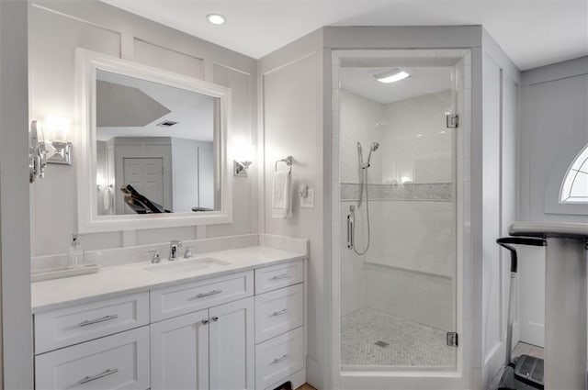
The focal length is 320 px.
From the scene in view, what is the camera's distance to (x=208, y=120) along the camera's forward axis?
8.14ft

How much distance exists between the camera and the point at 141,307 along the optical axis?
1546 millimetres

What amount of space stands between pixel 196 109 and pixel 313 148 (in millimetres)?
939

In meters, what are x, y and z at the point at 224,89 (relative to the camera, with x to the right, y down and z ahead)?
(-0.55, -0.84, 2.54)

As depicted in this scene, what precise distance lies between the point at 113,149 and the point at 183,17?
0.99m

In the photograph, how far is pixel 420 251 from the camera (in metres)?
2.56

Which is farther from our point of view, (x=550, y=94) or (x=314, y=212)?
(x=550, y=94)

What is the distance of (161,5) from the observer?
1999 mm

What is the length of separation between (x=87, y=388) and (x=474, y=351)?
230cm

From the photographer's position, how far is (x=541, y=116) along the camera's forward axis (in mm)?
2883

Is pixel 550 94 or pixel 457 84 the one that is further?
pixel 550 94

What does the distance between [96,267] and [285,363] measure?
136 cm

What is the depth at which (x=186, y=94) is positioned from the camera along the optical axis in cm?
237

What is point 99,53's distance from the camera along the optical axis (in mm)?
1923

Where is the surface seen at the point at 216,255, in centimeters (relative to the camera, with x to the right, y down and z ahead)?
(-58, 45, 238)

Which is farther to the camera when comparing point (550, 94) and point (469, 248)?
point (550, 94)

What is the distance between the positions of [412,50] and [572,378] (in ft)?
6.88

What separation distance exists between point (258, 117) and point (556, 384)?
2595 millimetres

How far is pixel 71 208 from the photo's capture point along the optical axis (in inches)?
72.2

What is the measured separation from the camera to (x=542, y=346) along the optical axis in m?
2.85

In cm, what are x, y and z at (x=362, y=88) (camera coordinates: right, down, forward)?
(52, -81, 242)
